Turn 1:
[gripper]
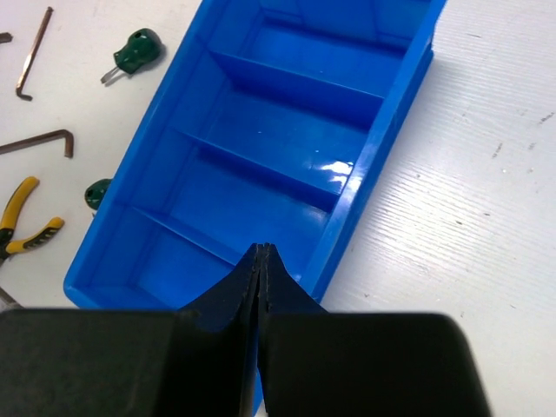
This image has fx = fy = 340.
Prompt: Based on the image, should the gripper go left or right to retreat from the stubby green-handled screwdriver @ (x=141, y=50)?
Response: Right

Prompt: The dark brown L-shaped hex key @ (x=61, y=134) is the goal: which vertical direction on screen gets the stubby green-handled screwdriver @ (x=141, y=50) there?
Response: Down

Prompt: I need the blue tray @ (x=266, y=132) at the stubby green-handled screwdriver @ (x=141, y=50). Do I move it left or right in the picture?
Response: Left

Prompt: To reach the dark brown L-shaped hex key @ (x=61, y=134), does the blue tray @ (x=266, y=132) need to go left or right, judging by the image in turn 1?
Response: Left

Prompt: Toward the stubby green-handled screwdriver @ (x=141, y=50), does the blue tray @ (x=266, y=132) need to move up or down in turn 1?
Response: Up

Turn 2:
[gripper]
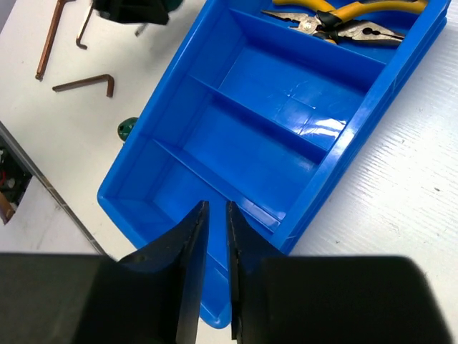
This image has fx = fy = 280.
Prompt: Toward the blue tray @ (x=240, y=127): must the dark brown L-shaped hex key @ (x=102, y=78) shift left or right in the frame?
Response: Right

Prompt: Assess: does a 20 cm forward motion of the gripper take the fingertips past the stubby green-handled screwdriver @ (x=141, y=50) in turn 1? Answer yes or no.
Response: No

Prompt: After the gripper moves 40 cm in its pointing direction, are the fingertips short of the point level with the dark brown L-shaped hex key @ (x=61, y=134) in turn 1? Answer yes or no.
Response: No

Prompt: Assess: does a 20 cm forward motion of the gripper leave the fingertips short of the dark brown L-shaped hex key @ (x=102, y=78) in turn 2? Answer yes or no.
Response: Yes

